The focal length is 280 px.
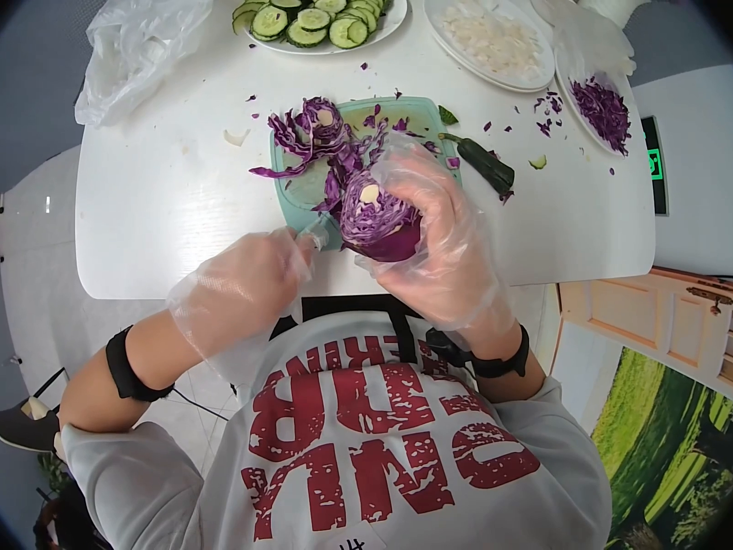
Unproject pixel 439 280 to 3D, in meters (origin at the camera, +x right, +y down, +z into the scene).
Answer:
(0.053, 0.004, 0.201)

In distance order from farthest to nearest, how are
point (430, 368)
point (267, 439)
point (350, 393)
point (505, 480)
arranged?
point (430, 368) → point (350, 393) → point (267, 439) → point (505, 480)

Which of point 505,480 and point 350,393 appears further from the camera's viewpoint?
point 350,393

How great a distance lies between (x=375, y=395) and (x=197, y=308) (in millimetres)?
165

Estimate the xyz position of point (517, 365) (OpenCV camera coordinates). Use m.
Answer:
(0.150, 0.089, 0.239)

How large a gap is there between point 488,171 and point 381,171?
139 mm

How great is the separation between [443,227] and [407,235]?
1.13 inches

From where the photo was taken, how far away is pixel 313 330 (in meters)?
0.37

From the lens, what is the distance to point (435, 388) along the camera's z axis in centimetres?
23.4

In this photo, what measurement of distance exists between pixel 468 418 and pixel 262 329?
6.99 inches

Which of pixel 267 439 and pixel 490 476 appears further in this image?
pixel 267 439

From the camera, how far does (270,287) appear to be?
20.4cm

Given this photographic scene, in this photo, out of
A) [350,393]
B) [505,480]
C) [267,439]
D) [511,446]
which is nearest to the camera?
[505,480]

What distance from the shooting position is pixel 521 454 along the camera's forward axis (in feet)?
0.52

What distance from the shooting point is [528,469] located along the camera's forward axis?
0.471 ft

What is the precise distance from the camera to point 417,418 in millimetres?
208

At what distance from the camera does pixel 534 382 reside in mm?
279

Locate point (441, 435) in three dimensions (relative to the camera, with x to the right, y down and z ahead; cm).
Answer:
(5.8, 12.2, 18.4)

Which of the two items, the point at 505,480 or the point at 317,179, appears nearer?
the point at 505,480

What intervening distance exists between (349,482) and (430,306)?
0.15 meters

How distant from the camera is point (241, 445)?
8.07 inches

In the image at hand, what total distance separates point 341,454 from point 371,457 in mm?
22

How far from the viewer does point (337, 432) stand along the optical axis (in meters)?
0.20
